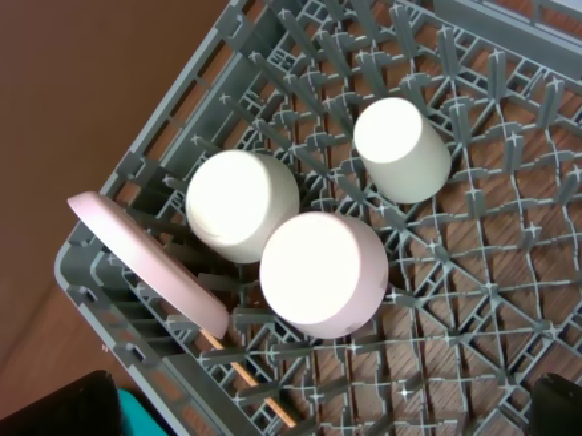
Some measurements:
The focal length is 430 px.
Q1. A person stands across from the camera looking straight at it. To that person, is the wooden stick at pixel (x=242, y=371) on the left or right side of the cup at pixel (x=401, y=148)?
A1. Right.

Q2. If the image is revealed gradually from the bottom up, which of the cup at pixel (x=401, y=148) or the wooden stick at pixel (x=242, y=371) appears first?
A2. The wooden stick.

Q3. If the wooden stick at pixel (x=242, y=371) and the cup at pixel (x=401, y=148) were swept rightward together in the camera's view, which of the wooden stick at pixel (x=242, y=371) or the cup at pixel (x=401, y=148) would be at the back, liable to be bumped from behind?
A3. The wooden stick.

